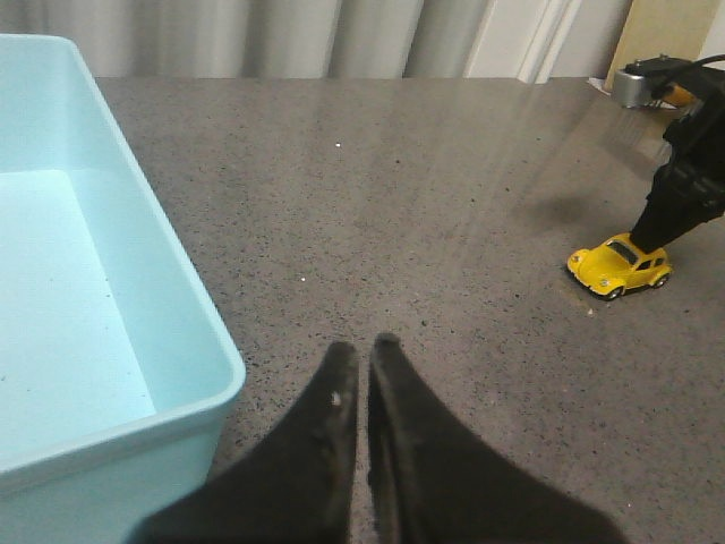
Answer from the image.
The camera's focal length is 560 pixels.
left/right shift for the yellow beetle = 21.0 cm to the right
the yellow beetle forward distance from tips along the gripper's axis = 32.3 cm
